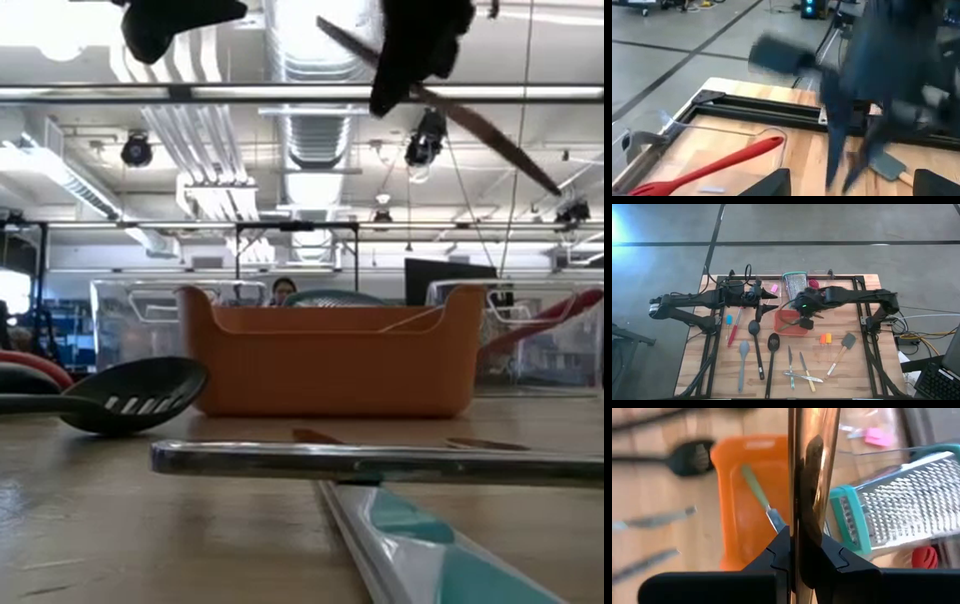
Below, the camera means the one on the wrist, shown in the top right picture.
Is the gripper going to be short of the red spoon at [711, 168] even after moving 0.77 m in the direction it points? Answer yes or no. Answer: no
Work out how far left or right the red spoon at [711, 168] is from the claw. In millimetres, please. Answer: 192 mm to the left
